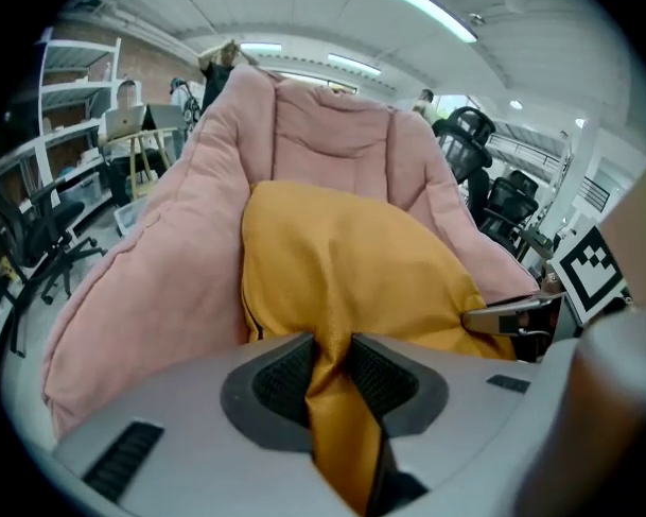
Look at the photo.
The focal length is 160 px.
The picture puts the surface at (454, 187) at a depth of 32.9 cm.
The surface at (258, 118) lies at roughly 27.0 cm from the camera.
In this image, the depth of the surface at (243, 167) is roughly 26.9 cm.
The real-world distance between the surface at (437, 222) and the surface at (478, 213) is approximately 128.9 cm.
The range from the camera to the surface at (437, 222) is 31.5 cm.
The camera is separated from the surface at (478, 213) by 98.9 cm.
